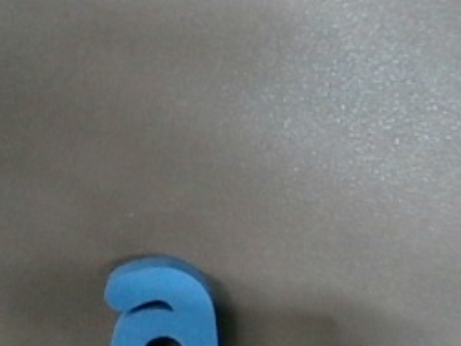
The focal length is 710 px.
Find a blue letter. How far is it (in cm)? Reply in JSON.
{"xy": [161, 295], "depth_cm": 14.9}
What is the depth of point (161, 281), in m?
0.15
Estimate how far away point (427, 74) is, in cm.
15.3
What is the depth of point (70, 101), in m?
0.15
